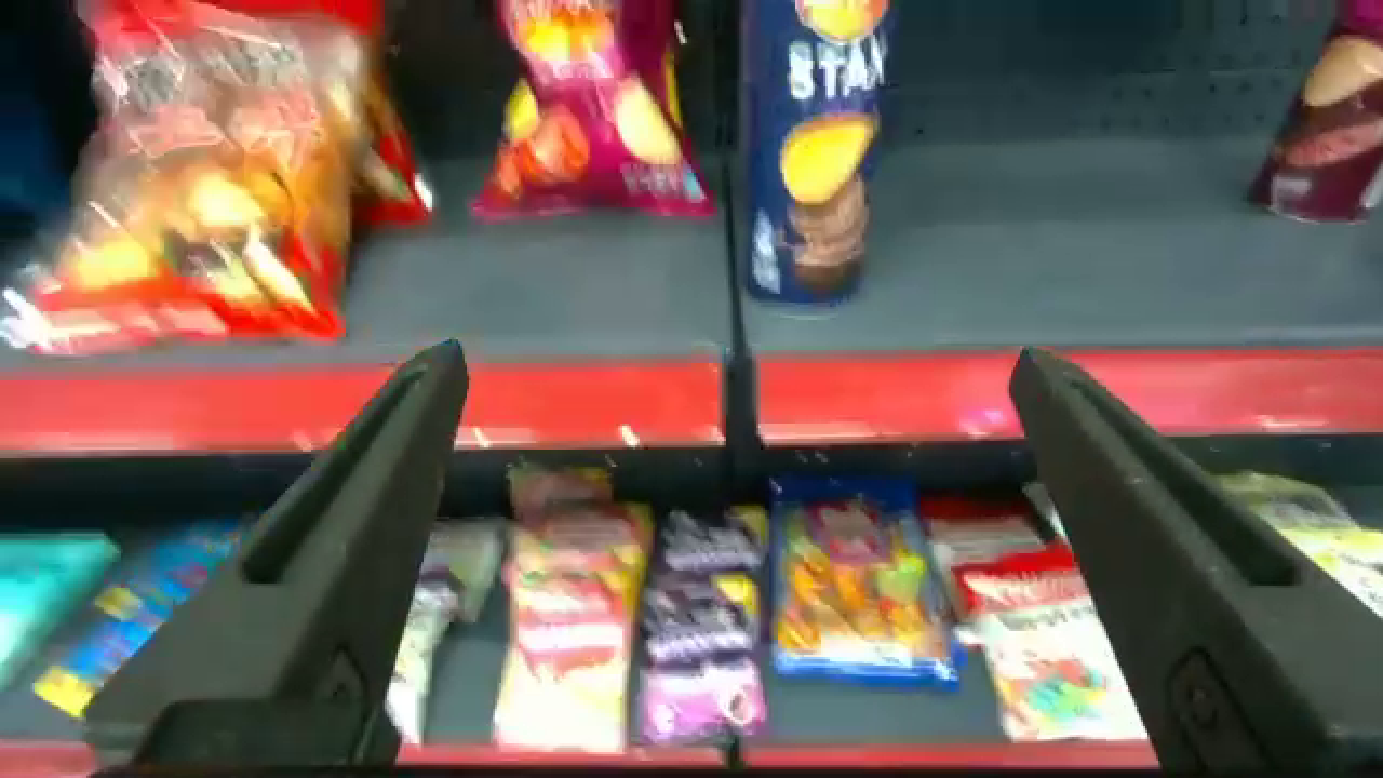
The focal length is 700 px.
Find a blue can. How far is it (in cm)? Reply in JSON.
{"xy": [813, 57], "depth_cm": 29.4}
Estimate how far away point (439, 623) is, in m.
0.67
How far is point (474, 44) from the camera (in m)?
0.54
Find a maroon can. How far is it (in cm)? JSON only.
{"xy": [1319, 184], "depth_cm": 43.4}
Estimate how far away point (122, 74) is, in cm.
43.8
